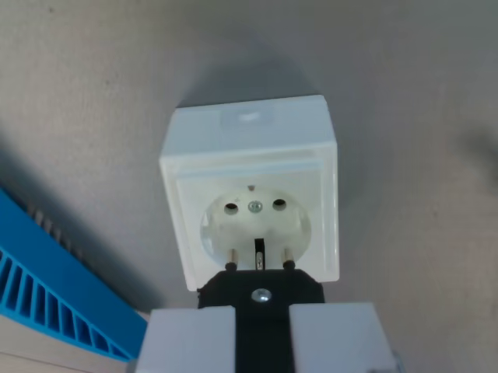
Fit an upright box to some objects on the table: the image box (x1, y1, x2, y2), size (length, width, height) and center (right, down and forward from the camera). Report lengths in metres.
- white power socket: [160, 96, 339, 291], [0.058, 0.057, 0.051], [0.003, 0.001, 0.188] m

